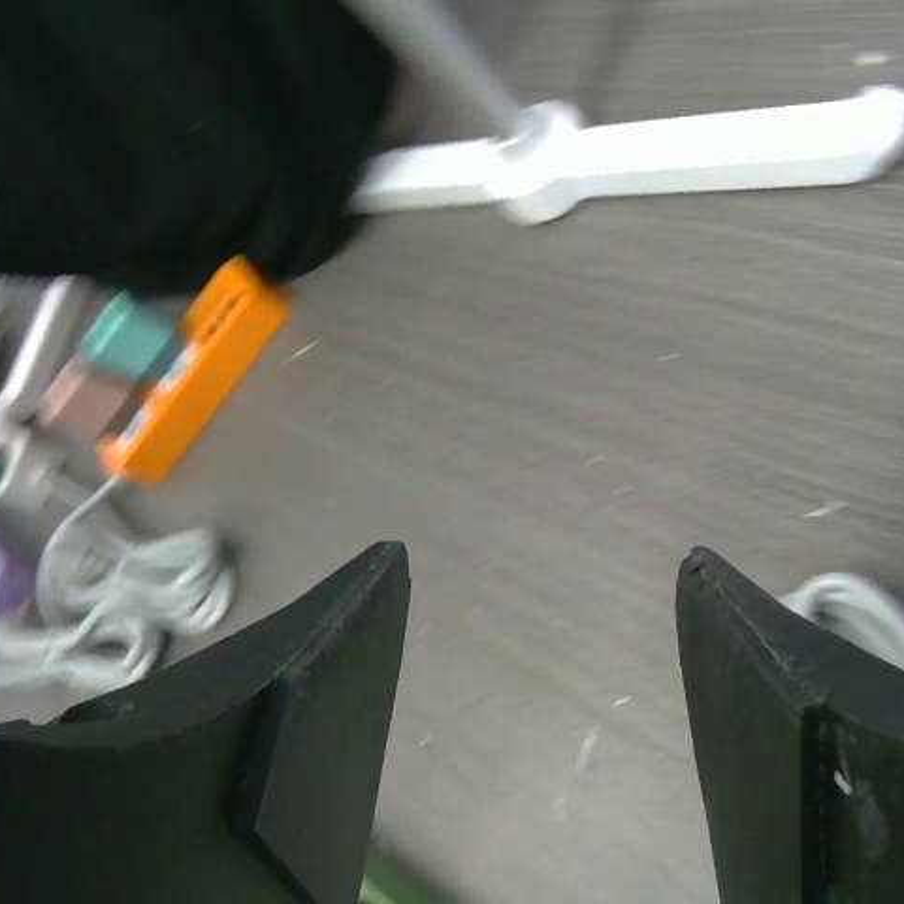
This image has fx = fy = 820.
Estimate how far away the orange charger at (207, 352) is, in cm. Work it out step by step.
True size ≈ 16.0 cm
Edge pixels: (117, 474), (263, 279)
Apparent size = √((263 - 117)² + (474 - 279)²) = 244 px
Depth = focal length × true size / apparent size = 820 × 16.0 / 244 = 53.8 cm
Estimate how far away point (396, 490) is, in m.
0.43
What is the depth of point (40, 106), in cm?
38.2
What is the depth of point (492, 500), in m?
0.40
